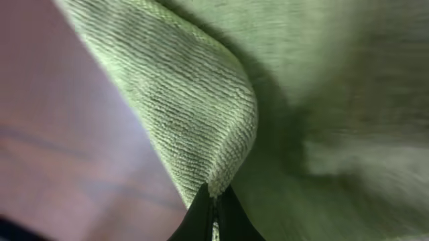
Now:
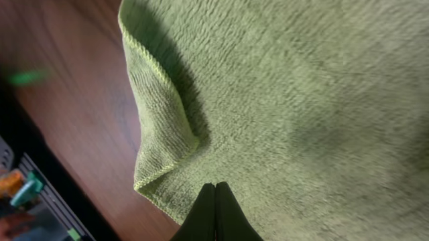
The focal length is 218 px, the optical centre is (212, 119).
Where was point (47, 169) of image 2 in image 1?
out of view
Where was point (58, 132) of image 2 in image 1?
out of view
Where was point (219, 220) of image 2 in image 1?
on the gripper
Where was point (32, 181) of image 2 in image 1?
out of view
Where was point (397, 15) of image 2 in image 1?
out of view
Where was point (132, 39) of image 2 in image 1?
out of view
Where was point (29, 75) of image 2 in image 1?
out of view
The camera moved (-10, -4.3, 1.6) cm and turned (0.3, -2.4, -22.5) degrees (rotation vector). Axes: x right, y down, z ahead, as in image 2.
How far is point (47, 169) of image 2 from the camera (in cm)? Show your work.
In image 1: out of view, so can't triangulate
Estimated depth ≈ 26.3 cm
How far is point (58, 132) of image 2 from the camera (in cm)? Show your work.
In image 1: out of view, so can't triangulate
Estimated depth ≈ 24.1 cm
